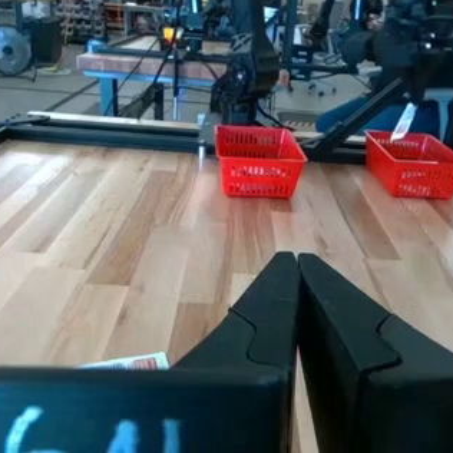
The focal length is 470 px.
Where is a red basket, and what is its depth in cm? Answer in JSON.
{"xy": [264, 144], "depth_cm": 71.7}
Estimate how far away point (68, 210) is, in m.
0.54
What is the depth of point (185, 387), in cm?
3.4
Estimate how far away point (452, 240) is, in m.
0.54
